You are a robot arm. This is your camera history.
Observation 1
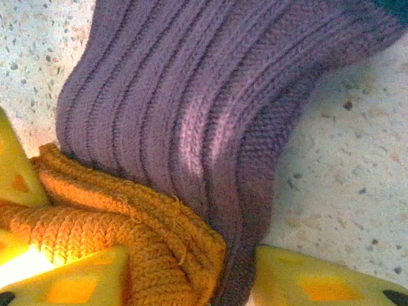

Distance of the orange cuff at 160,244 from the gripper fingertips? 1.6 centimetres.
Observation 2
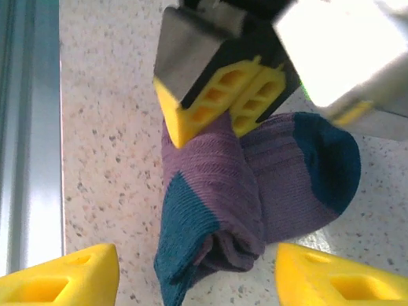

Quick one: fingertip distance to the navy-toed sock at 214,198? 3.4 centimetres.
